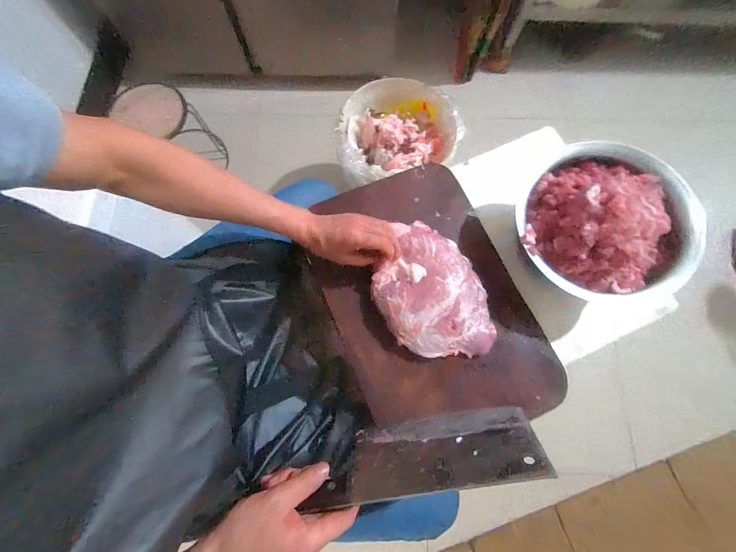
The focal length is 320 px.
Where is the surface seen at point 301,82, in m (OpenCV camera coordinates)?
(-0.258, -0.754, 1.261)

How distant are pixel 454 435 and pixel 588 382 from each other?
115.1cm

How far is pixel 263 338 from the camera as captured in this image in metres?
0.510

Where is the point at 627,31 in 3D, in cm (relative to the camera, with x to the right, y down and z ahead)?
(92.0, -86.5, 114.6)

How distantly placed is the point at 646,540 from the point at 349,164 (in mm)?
1228

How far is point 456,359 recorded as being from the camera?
21.57 inches

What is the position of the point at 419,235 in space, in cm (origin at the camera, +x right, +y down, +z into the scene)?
(8.7, -6.9, 54.7)

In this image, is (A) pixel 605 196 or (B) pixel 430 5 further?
(B) pixel 430 5

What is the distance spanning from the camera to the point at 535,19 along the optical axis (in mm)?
1130

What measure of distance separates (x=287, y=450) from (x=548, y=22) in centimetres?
152.5

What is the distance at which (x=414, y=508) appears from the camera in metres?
0.478

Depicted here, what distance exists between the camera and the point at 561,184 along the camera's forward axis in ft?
1.720

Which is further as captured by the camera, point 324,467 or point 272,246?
point 272,246

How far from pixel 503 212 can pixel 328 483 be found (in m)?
0.552

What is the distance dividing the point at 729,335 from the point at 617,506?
690mm

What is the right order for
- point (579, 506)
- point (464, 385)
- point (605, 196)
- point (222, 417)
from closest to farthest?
point (222, 417)
point (605, 196)
point (464, 385)
point (579, 506)

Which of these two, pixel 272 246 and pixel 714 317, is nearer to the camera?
pixel 272 246

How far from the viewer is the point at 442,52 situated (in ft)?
3.979

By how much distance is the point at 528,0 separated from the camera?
1074 mm

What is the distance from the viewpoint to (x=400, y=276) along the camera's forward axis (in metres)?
0.536

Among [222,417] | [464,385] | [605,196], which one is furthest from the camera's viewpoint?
[464,385]

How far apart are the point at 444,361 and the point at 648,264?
356 mm

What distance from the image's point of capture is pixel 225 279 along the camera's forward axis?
505 mm
